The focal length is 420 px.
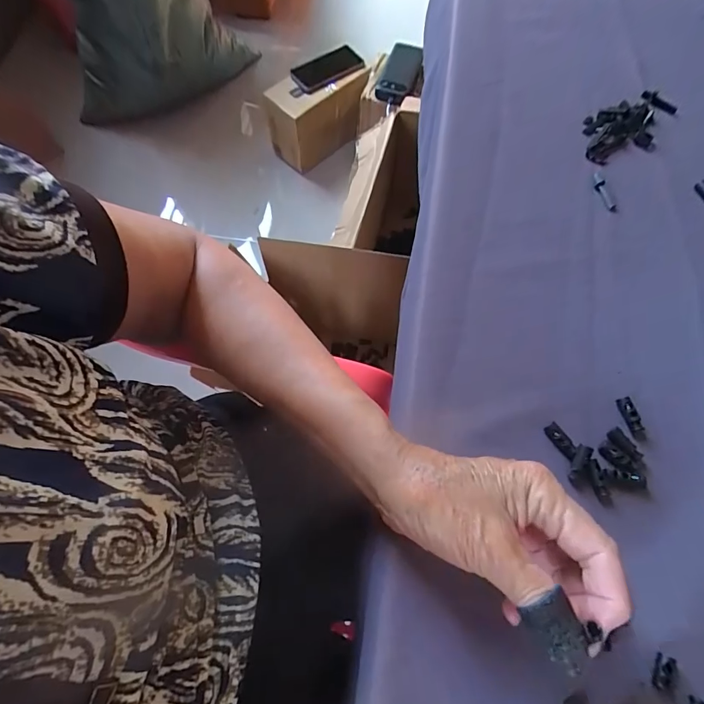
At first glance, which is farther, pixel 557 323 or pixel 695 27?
pixel 695 27

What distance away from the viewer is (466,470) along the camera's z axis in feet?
0.705

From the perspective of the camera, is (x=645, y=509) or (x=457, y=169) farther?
(x=457, y=169)

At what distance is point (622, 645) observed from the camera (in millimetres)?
246

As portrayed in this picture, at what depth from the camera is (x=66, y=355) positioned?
19.3 centimetres

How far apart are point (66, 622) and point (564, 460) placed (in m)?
0.287

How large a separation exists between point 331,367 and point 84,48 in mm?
1213

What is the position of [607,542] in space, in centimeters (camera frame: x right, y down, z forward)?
(12.1, 9.1, 20.1)

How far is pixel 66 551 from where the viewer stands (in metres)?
0.157

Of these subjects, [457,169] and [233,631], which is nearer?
[233,631]

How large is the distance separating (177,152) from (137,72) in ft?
0.813

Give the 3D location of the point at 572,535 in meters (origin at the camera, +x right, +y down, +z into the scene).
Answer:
(0.107, 0.090, 0.204)

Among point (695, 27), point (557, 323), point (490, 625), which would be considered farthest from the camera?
point (695, 27)

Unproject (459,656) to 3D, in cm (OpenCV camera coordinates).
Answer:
(6.5, 18.6, 25.1)

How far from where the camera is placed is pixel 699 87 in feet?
1.418

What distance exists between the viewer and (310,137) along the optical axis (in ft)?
3.457

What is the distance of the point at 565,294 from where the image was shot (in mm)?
338

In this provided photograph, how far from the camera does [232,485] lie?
0.276 meters

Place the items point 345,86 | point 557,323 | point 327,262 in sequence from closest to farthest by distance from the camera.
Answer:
point 557,323 → point 327,262 → point 345,86

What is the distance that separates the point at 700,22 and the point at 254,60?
1200mm

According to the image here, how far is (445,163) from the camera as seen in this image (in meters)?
0.432

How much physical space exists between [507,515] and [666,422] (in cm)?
17.2

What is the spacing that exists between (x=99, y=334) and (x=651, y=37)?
59.8 cm
